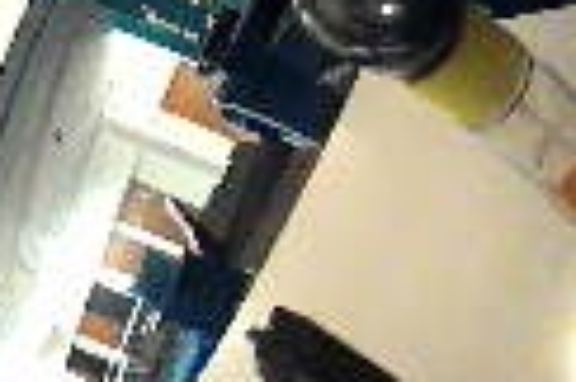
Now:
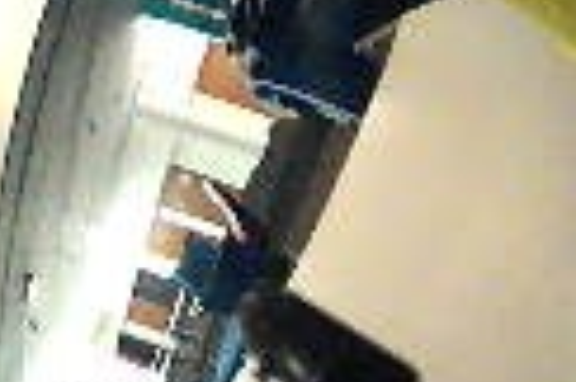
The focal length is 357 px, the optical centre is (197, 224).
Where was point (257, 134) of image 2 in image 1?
[218, 155]
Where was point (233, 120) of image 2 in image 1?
[196, 140]
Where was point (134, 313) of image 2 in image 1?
[86, 326]
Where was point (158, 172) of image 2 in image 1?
[118, 186]
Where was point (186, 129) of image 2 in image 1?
[149, 146]
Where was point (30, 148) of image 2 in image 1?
out of view
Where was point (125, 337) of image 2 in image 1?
[76, 350]
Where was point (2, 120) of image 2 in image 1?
out of view
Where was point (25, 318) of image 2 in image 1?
out of view
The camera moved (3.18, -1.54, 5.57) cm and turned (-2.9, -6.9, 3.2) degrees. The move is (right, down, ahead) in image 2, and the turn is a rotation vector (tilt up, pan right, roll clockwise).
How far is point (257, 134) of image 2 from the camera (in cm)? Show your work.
In image 1: (218, 155)
Lens distortion: small
With the camera's turn undone = (218, 155) rotated by (2.9, 6.9, -3.2) degrees = (258, 133)
Shift in x = 258 − 257 = 1 px, too small to triangulate
Depth by eye ≈ 678.9 cm
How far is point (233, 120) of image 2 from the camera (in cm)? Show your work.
In image 1: (196, 140)
Lens distortion: small
With the camera's turn undone = (196, 140) rotated by (2.9, 6.9, -3.2) degrees = (234, 119)
Shift in x = 234 − 233 = 1 px, too small to triangulate
Depth by eye ≈ 681.4 cm
